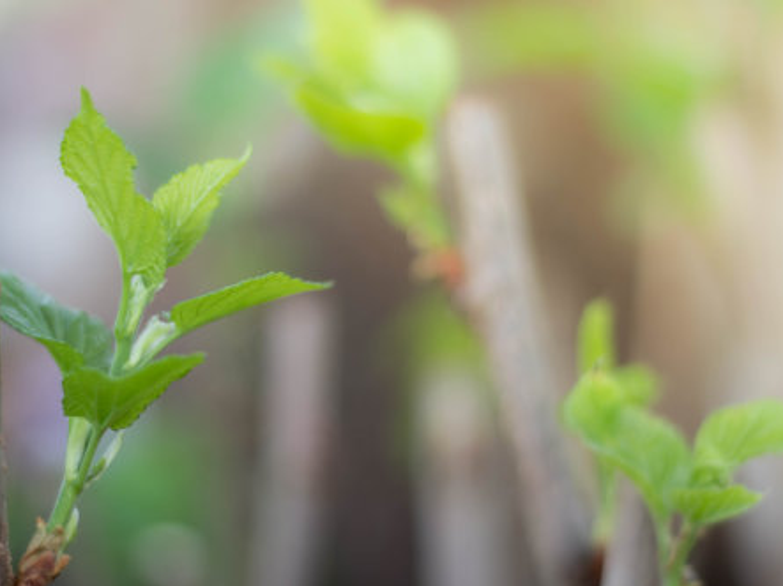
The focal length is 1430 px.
Q1. Is the wooden stick @ (522, 364) nearer to the camera than the reddish node on branch @ (38, 569), or the other way round?
A1. The reddish node on branch.

Q2. How distant is the wooden stick @ (522, 364) from the plant sprout @ (131, 341)?
A2. 3.3 inches.

Q3. Compute the real length of the green leaf @ (114, 193).
A3. 1.0 inches.

